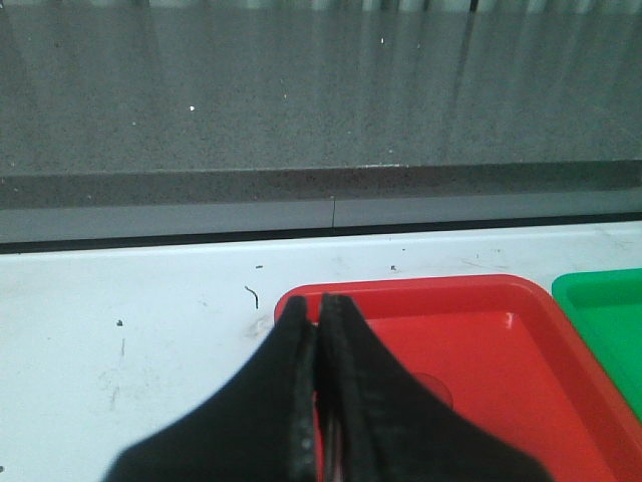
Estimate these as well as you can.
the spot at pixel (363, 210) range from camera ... 57 centimetres
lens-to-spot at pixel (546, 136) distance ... 61 centimetres
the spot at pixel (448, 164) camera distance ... 54 centimetres
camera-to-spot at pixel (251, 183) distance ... 53 centimetres
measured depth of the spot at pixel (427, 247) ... 57 centimetres
